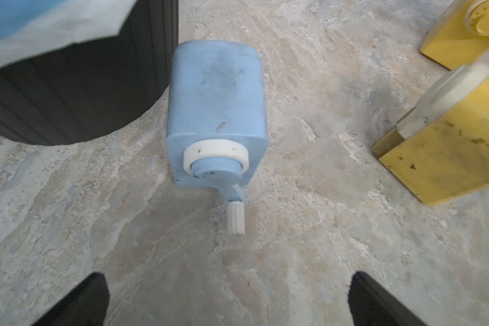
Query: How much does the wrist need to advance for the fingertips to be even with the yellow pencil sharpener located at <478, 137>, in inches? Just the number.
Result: 2.8
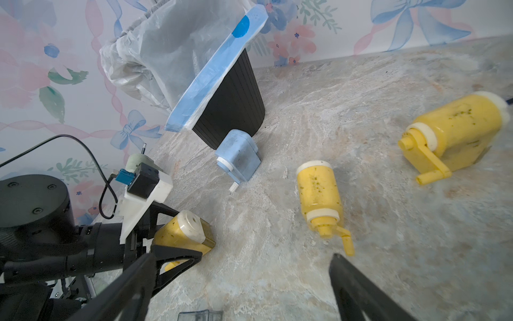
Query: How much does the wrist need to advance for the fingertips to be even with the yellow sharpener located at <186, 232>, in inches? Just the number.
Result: 5.4
